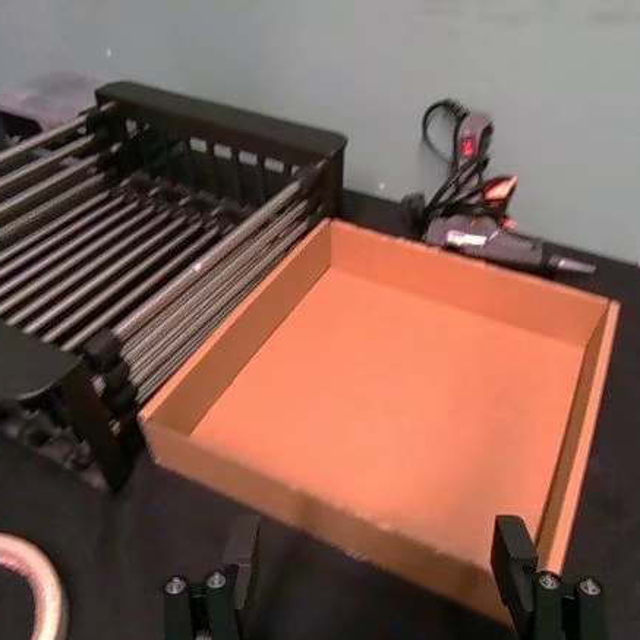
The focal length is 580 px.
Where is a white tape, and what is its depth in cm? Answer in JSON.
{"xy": [10, 552], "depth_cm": 25.7}
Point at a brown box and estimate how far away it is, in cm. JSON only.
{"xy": [399, 394], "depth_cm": 34.3}
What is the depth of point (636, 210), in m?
0.42
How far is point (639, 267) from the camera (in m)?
0.44
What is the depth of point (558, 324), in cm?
37.3
